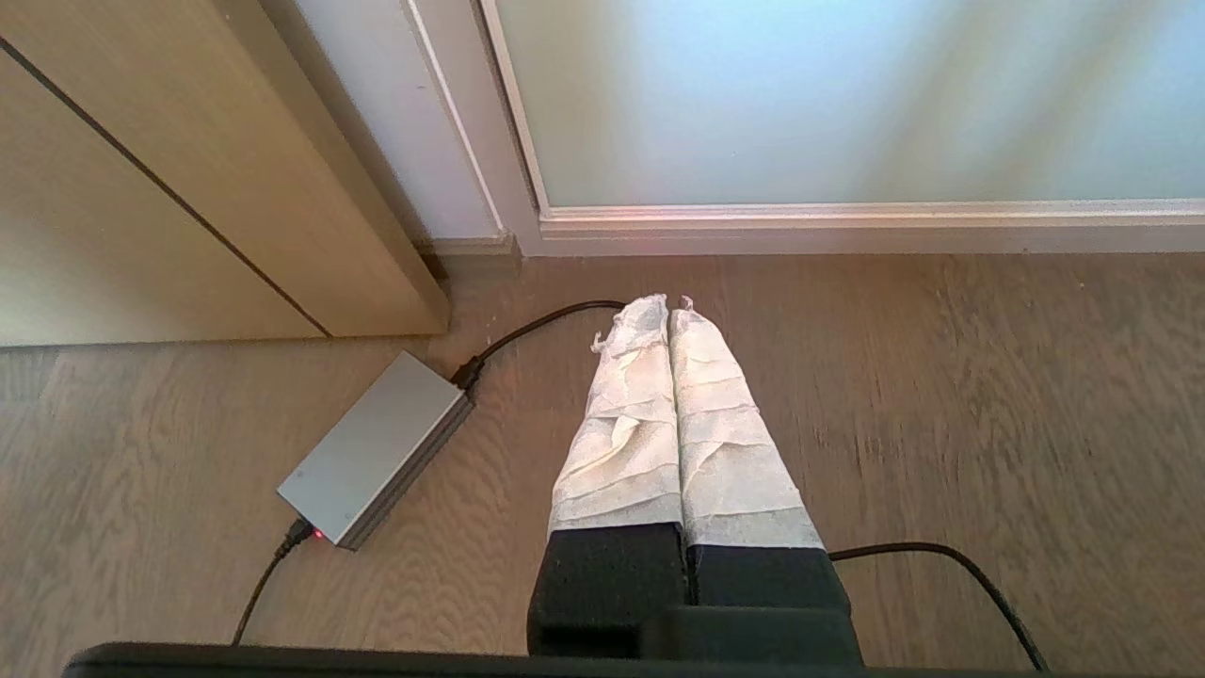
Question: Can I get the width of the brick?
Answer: 0.110 m

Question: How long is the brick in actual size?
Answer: 0.213 m

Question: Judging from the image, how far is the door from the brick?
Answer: 0.612 m

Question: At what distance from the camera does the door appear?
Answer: 0.613 m

